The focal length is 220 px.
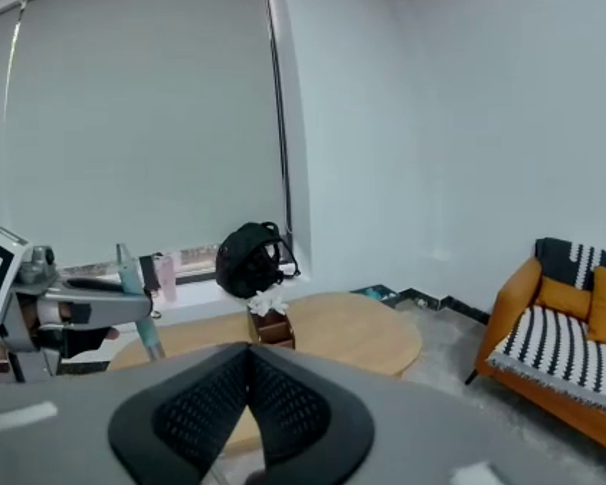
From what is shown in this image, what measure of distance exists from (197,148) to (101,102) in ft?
2.003

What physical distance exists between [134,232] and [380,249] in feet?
4.985

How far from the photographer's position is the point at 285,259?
4.716ft

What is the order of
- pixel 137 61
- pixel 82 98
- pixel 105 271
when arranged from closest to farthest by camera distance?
pixel 82 98 → pixel 137 61 → pixel 105 271

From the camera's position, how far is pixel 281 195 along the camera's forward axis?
1345mm

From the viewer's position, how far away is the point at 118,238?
910mm

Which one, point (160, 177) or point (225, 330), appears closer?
point (225, 330)

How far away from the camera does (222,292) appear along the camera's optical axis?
3.660ft

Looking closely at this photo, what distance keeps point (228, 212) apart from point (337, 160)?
688 mm

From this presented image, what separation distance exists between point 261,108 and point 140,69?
0.735 m

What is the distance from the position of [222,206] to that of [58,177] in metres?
0.962

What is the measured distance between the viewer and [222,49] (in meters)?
0.964

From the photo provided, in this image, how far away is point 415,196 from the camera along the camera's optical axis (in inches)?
61.02

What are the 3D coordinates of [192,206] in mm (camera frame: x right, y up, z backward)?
(-607, 204, -1088)

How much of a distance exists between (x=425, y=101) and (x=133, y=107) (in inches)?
75.07

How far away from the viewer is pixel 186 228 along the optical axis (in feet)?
3.596

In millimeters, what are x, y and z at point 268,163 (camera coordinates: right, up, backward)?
(-196, 480, -1259)

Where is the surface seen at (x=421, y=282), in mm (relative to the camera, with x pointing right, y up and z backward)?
(959, -318, -1722)

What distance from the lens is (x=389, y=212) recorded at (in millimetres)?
1445

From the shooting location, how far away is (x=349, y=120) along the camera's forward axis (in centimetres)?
118.4

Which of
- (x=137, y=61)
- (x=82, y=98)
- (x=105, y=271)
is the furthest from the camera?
(x=105, y=271)

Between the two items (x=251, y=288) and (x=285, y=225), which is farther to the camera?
(x=285, y=225)

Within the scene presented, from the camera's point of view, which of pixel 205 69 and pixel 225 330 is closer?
pixel 225 330
